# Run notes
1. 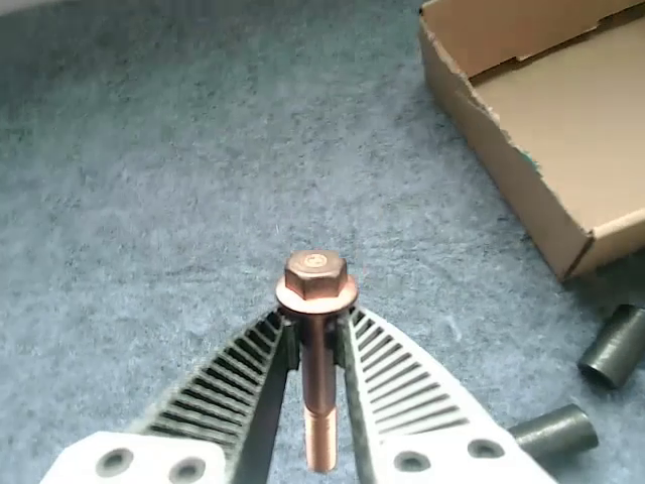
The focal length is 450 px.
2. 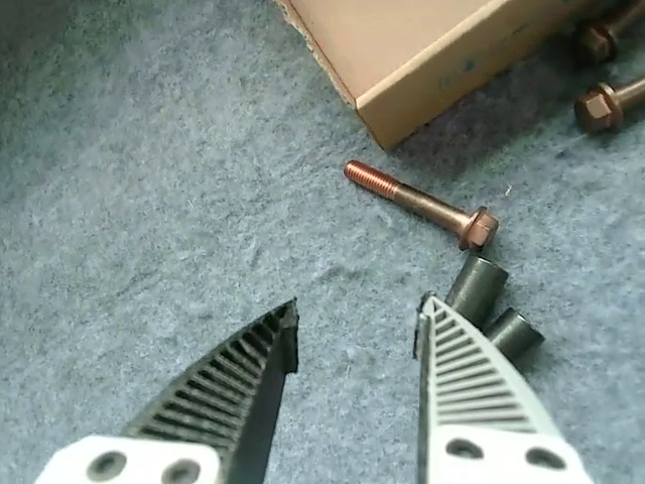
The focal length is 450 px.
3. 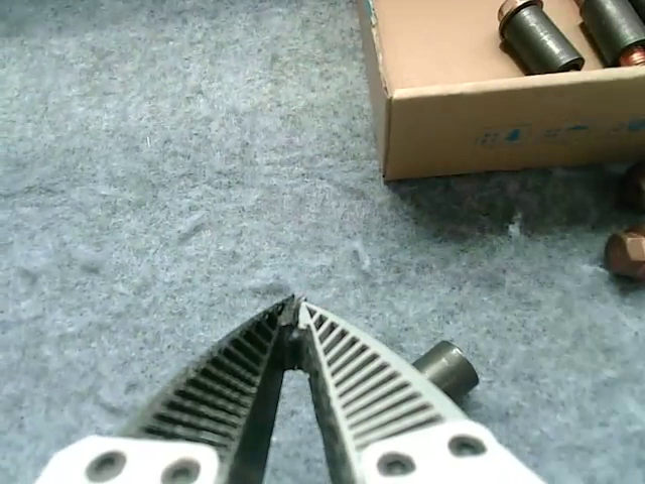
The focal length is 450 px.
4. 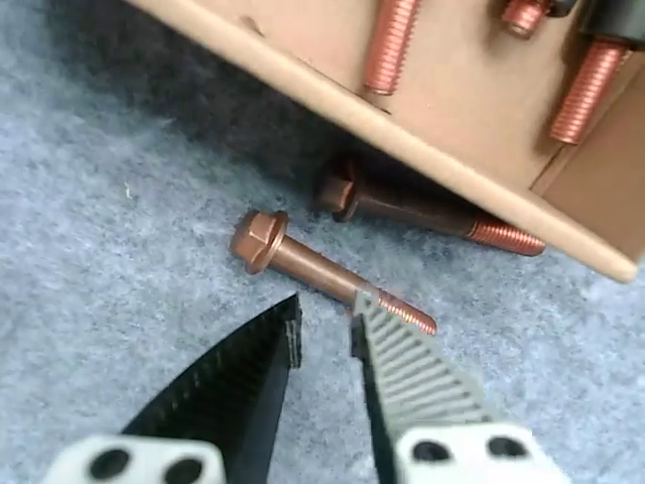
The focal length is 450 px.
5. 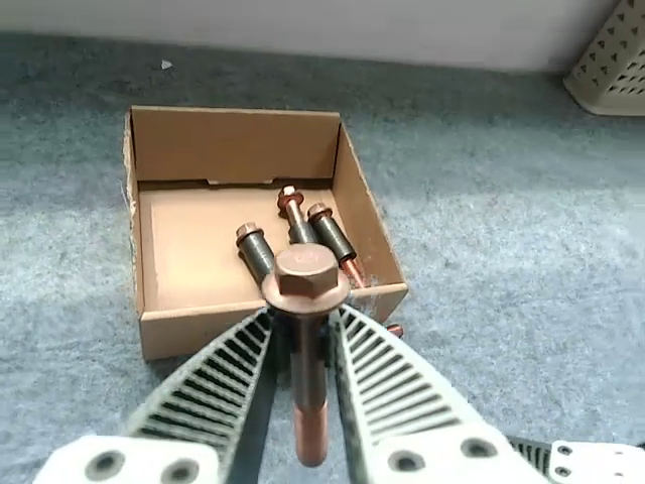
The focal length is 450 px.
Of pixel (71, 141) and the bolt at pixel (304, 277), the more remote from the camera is pixel (71, 141).
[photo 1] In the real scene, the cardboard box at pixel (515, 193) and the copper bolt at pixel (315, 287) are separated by 153 millimetres, point to point.
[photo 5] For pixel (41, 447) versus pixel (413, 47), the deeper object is pixel (413, 47).
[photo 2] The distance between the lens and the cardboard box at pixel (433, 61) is 165 millimetres.
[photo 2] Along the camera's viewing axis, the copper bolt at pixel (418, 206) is 202 millimetres out.
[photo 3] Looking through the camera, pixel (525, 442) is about 150 millimetres away.
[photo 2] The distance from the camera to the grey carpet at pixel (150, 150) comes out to 274 millimetres.
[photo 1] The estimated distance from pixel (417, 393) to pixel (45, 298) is 273 millimetres.
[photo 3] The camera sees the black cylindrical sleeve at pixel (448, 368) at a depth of 146 millimetres.
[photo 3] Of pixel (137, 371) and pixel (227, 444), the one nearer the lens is pixel (227, 444).
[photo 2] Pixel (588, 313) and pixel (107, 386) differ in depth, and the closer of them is pixel (588, 313).
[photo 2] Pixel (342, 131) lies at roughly 229 millimetres from the camera.
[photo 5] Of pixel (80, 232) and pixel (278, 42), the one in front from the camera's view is pixel (80, 232).
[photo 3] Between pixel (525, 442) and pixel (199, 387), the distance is 113 millimetres.
